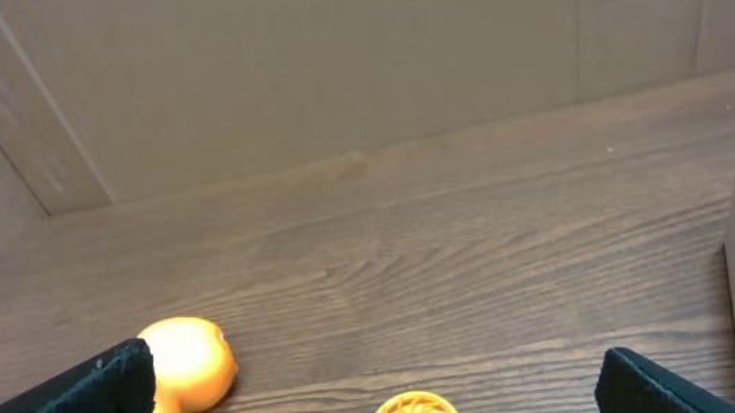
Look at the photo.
The surface at x=259, y=276 lies at roughly 0.423 meters from the camera.
The orange toy near x=187, y=364 lies at roughly 0.283 meters from the camera.
The surface at x=524, y=151 lies at roughly 0.504 meters from the camera.
The surface at x=672, y=312 lies at roughly 0.282 meters from the camera.
The surface at x=465, y=47 lies at roughly 0.545 meters from the camera.
